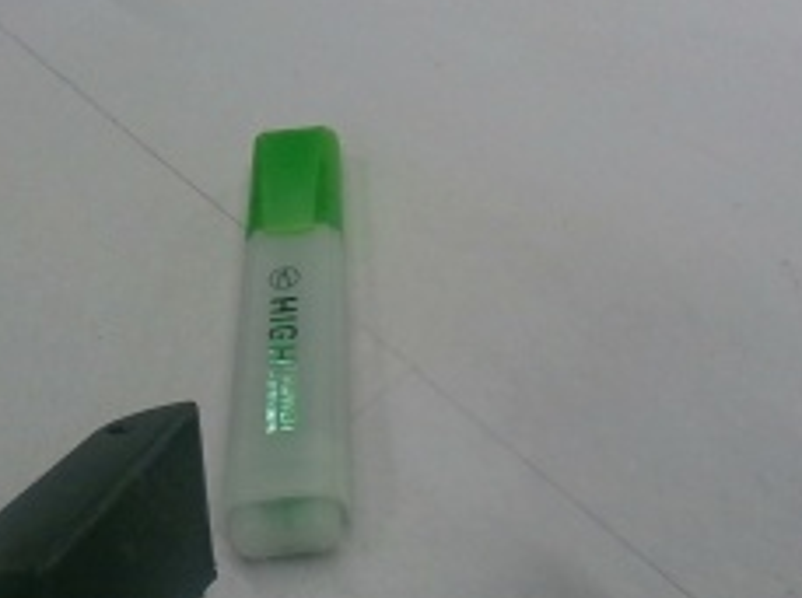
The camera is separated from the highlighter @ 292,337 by 6.6 inches.
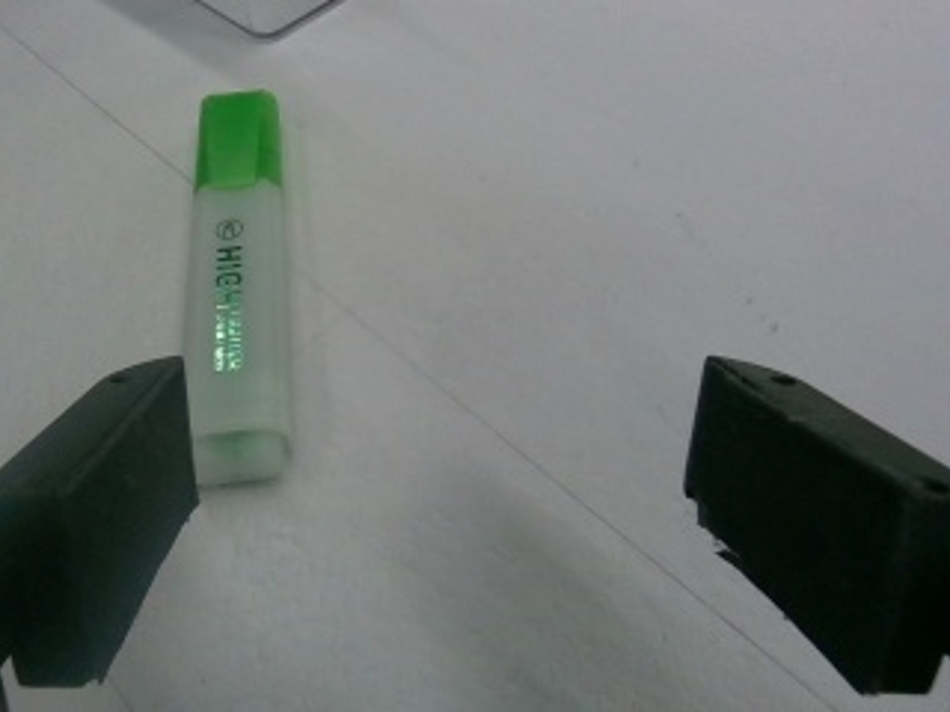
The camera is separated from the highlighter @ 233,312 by 6.0 inches.
